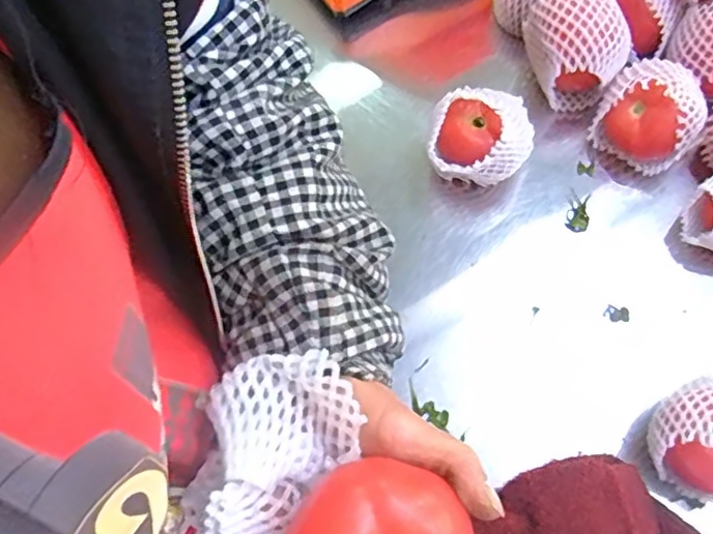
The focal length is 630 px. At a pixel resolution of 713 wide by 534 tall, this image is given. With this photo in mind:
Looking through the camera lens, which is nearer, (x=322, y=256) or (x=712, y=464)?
(x=322, y=256)

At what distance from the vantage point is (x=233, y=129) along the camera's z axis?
311 mm

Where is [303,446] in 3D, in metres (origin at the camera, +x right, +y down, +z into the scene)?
(-0.022, 0.078, 0.287)

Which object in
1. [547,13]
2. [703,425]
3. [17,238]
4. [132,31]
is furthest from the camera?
[547,13]

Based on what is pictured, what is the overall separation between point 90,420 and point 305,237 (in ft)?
0.44

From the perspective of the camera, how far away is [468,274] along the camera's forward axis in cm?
49.6

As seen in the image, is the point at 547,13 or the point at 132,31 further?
the point at 547,13

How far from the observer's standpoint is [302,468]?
0.935 ft

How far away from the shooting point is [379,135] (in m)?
0.56

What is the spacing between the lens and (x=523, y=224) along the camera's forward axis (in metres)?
0.51

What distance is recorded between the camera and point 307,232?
315 mm

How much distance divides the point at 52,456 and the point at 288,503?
0.383 feet

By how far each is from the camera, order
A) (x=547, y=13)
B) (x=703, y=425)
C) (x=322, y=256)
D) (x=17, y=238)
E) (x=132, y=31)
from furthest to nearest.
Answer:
(x=547, y=13), (x=703, y=425), (x=322, y=256), (x=132, y=31), (x=17, y=238)

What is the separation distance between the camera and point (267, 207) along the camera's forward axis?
1.024 feet

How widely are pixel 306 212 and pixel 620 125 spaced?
312mm

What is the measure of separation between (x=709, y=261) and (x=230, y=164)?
382 mm

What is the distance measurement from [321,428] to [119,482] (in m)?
0.09

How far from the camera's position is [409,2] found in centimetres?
60.9

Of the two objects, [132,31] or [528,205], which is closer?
[132,31]

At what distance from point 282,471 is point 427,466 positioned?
2.42 inches

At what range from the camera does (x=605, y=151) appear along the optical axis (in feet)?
1.69

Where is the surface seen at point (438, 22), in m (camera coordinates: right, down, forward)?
(0.081, -0.239, 0.604)

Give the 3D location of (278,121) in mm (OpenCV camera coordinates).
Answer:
(-37, -71, 317)
